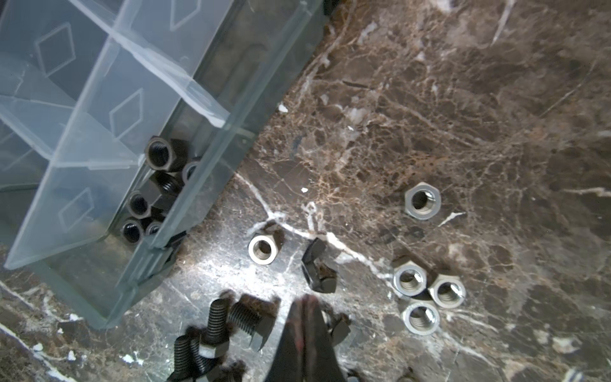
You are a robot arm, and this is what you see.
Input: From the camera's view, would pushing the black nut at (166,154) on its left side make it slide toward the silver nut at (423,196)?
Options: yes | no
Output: yes
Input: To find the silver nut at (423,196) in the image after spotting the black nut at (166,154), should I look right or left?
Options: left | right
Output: right
